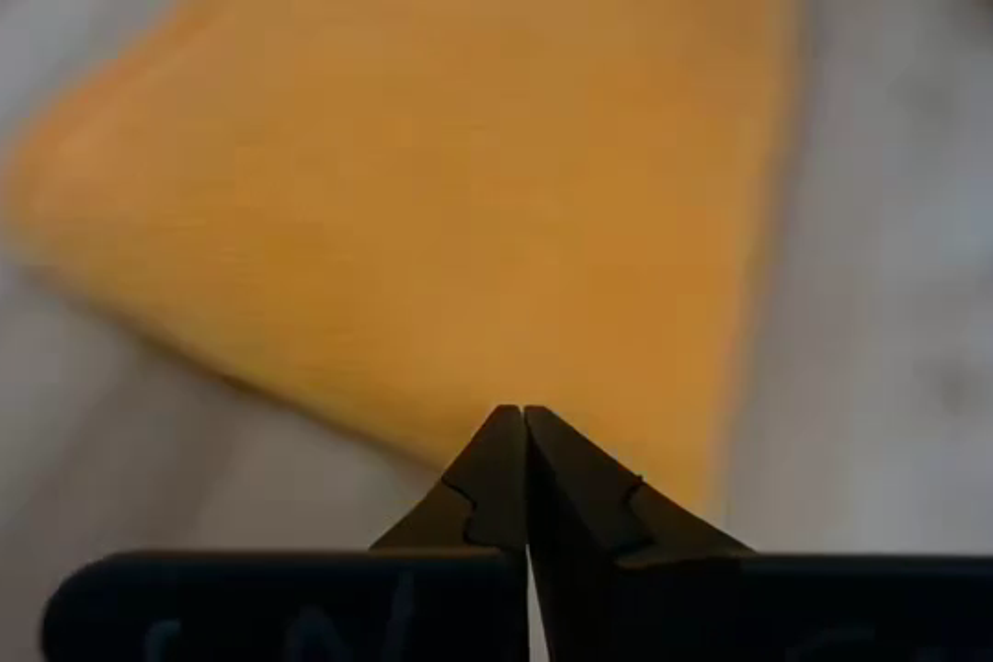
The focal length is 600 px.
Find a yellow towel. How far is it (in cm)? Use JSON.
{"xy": [416, 201], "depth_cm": 14.1}
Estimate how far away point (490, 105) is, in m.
0.16
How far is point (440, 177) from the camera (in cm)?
14.5
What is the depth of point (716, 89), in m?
0.19
